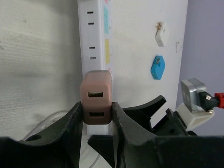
- What does the plug at column 96, row 100 measure lengthwise? Report lengths in m.
- 0.051 metres.
- How wide does the hand have to open to take the plug at column 96, row 100? Report lengths in m.
- 0.025 metres.
